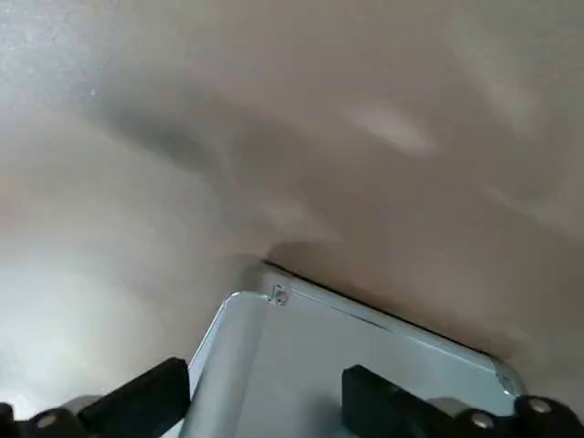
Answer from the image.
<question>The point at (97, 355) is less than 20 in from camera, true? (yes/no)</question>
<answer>Yes</answer>
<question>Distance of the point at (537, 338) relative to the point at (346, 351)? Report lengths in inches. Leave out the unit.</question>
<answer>4.0</answer>
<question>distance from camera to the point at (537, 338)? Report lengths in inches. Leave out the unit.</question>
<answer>6.8</answer>
